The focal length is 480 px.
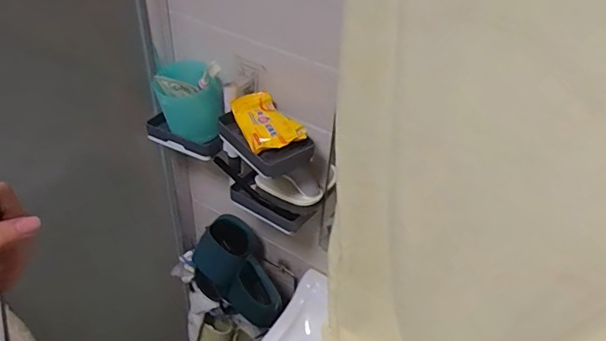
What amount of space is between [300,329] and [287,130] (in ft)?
1.269

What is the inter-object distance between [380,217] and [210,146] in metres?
0.295

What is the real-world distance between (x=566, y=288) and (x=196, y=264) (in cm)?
68.0

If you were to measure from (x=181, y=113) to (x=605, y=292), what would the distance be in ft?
2.006

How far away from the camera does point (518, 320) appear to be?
1.964 feet

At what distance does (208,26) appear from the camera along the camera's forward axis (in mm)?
864

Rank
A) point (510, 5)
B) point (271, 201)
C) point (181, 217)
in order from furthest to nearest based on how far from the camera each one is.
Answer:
point (181, 217) > point (271, 201) > point (510, 5)

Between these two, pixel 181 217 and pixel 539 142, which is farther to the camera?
pixel 181 217

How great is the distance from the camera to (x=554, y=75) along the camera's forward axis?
16.46 inches

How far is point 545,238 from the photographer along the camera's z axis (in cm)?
51.8

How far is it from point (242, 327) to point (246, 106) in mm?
553

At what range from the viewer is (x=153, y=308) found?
3.804 ft

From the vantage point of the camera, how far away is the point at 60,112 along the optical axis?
865 millimetres

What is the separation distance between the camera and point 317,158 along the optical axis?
734 mm

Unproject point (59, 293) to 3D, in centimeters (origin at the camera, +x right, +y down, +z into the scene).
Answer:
(-57.1, 28.8, 111.4)

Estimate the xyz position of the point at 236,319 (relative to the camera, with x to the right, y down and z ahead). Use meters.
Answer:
(-0.146, 0.326, 1.045)

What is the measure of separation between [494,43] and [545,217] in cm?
19.8

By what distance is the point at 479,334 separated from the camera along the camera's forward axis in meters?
0.645

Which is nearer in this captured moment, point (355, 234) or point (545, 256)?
point (545, 256)

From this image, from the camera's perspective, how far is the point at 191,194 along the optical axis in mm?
943

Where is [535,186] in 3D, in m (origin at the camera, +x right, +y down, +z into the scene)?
(0.241, 0.017, 0.492)

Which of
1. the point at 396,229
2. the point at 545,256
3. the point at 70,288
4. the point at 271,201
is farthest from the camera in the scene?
the point at 70,288

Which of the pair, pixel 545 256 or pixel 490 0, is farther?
pixel 545 256
